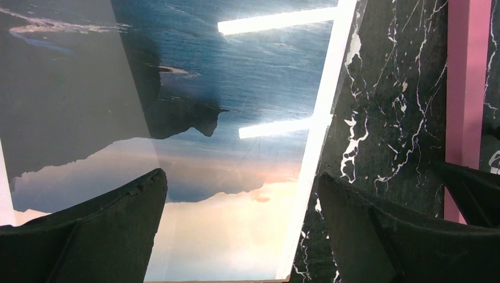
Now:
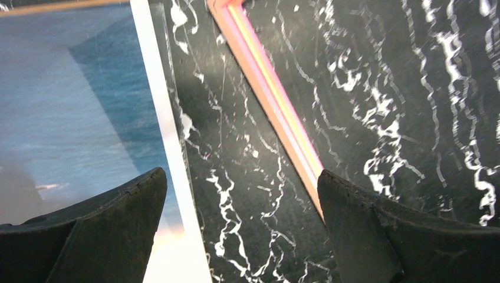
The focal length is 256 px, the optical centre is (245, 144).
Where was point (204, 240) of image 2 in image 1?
[311, 190]
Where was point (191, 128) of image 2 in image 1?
[357, 54]
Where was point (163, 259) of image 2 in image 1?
[262, 198]
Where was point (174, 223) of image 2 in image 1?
[292, 160]
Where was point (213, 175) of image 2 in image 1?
[352, 118]
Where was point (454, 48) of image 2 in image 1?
out of view
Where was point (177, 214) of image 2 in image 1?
[302, 152]
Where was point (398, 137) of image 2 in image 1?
out of view
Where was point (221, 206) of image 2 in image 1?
[344, 155]
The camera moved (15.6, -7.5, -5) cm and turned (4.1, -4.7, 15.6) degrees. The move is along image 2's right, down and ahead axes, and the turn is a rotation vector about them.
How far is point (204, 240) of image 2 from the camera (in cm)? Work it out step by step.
In image 1: (311, 190)
Lens distortion: small
Corrected for the turn = (311, 190) rotated by (-4.1, 4.7, -15.6) degrees = (348, 187)
Disparity in x = 348 - 204 = 144 px
Pixels from centre = 348 - 245 = 103 px
Depth = (focal length * move right - pixels from centre * move ahead) / disparity = (256 * 15.6 - 103 * (-5)) / 144 = (3993.6 - (-515)) / 144 = 4508.6 / 144 = 31.3 cm
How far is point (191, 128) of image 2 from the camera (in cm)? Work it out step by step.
In image 1: (357, 54)
Lens distortion: small
Corrected for the turn = (357, 54) rotated by (-4.1, 4.7, -15.6) degrees = (353, 42)
Disparity in x = 353 - 191 = 162 px
Pixels from centre = 353 - 245 = 108 px
Depth = (focal length * move right - pixels from centre * move ahead) / disparity = (256 * 15.6 - 108 * (-5)) / 162 = (3993.6 - (-540)) / 162 = 4533.6 / 162 = 28.0 cm
